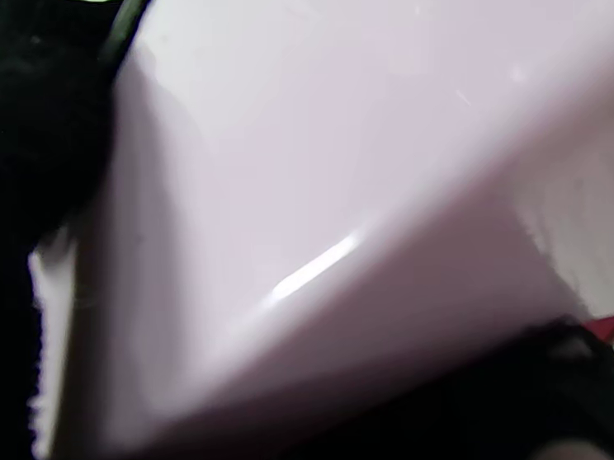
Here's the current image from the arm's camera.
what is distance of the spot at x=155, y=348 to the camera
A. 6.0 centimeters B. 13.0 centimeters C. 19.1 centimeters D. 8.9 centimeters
A
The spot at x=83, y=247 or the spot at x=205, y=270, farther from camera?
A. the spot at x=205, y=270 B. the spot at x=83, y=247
B
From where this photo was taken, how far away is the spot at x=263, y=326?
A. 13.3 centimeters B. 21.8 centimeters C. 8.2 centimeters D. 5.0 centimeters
D
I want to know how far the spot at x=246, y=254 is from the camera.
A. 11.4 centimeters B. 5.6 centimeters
B
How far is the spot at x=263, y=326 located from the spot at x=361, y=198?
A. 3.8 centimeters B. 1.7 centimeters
B
